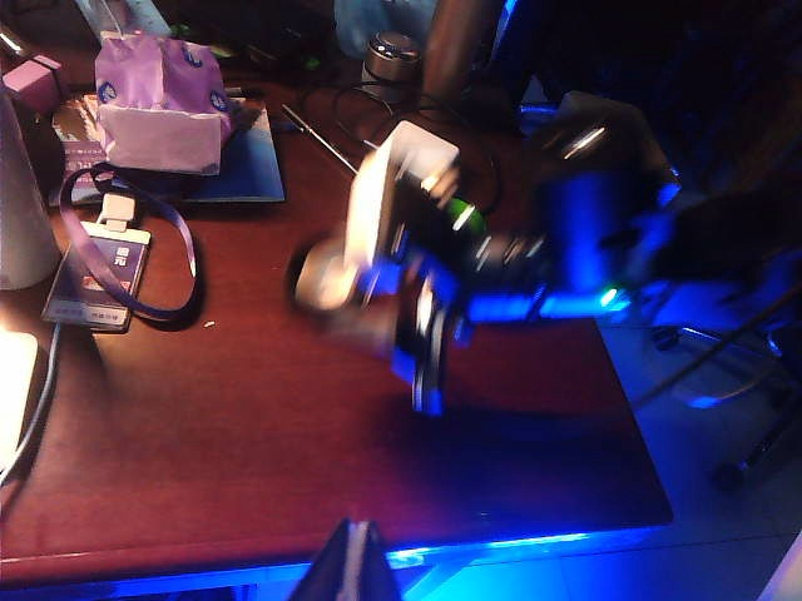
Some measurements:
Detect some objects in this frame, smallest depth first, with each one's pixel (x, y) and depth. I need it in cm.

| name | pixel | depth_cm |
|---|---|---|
| white cylinder | [29, 251] | 44.0 |
| ID card badge | [75, 297] | 46.0 |
| pink fabric pouch | [164, 105] | 49.5 |
| purple lanyard | [103, 174] | 52.7 |
| pink box | [39, 83] | 54.8 |
| blue book | [249, 173] | 58.8 |
| silver metal cylinder | [391, 56] | 68.8 |

